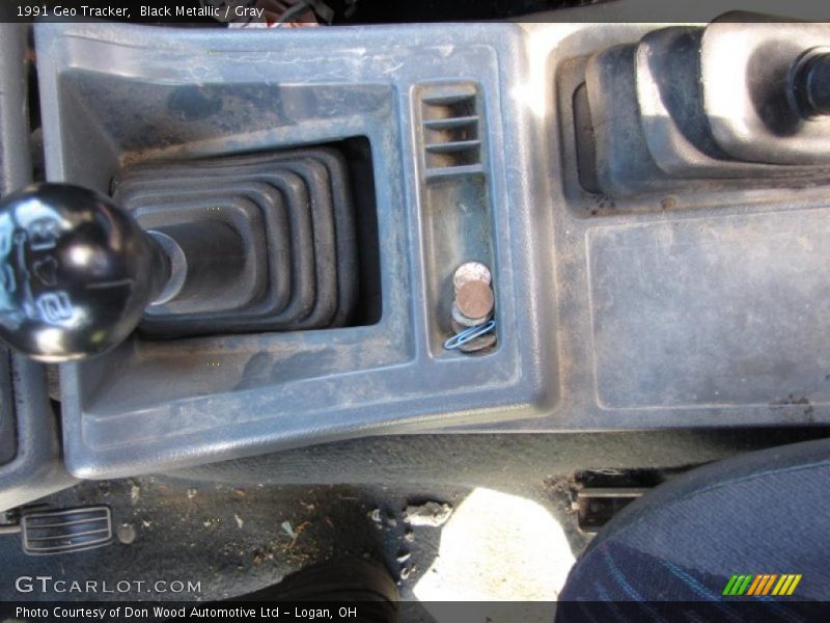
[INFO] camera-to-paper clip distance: 0.659 metres
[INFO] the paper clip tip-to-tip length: 0.031 metres
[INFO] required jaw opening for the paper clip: 0.007 metres
